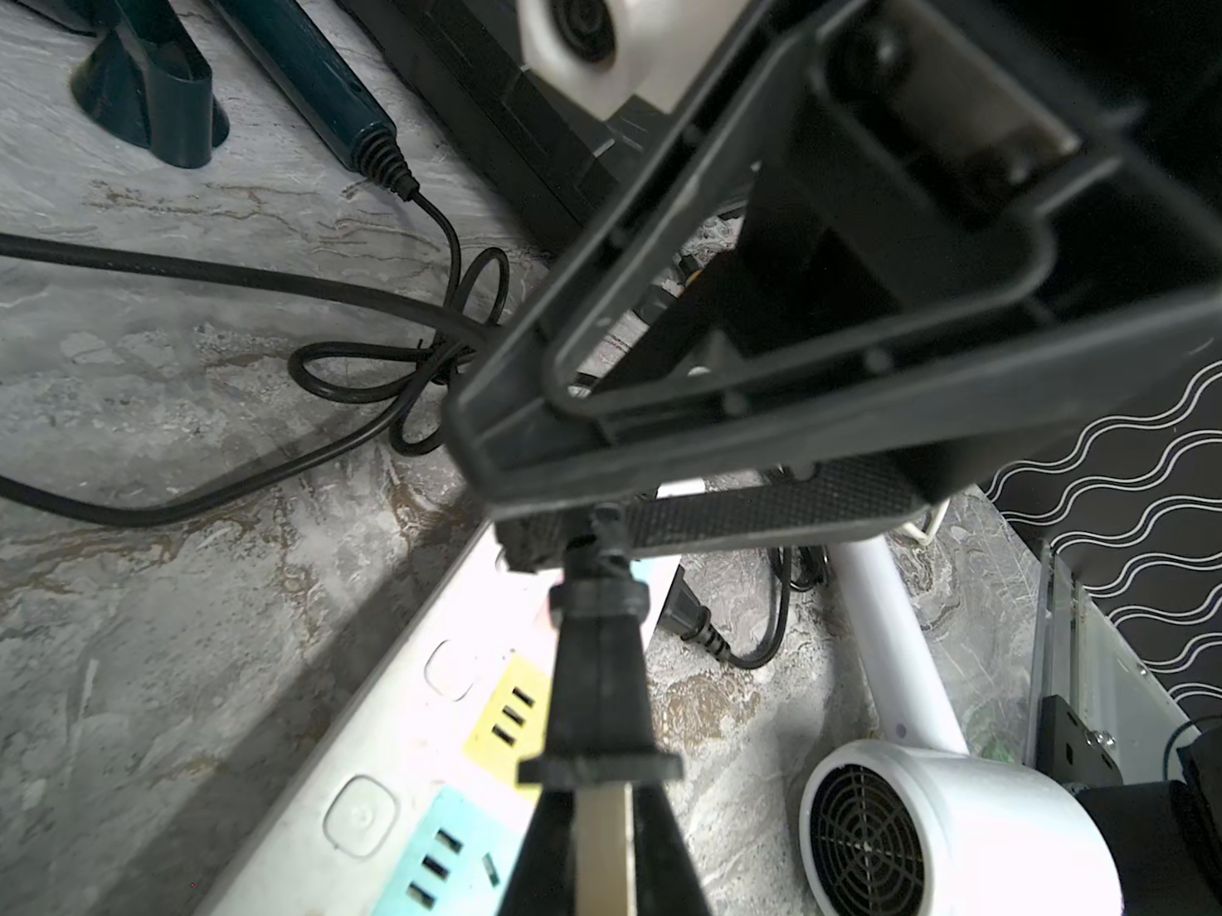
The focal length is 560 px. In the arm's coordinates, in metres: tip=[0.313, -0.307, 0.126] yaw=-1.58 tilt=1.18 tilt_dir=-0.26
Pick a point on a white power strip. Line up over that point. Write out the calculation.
White power strip: pixel (357, 896)
Going straight down, the gripper lands at: (451, 831)
Gap right in the picture ~ -0.021 m
Gap up in the picture ~ -0.014 m
Picture right, in the arm's axes = (cos(yaw), sin(yaw)) = (cos(-1.58), sin(-1.58)) = (-0.009, -1.000)
Picture up, in the arm's axes = (-sin(yaw), cos(yaw)) = (1.000, -0.009)
Move = gap right * picture right + gap up * picture up = -0.021 * (-0.009, -1.000) + (-0.014) * (1.000, -0.009) = (-0.014, 0.021) m
Target = tip + move = (0.313, -0.307) + (-0.014, 0.021) = (0.299, -0.286) m
Length of the move = sqrt((-0.014)**2 + 0.021**2) = 0.025 m
Lined up already (within 0.02 m)? 0.025 >= 0.02, so no
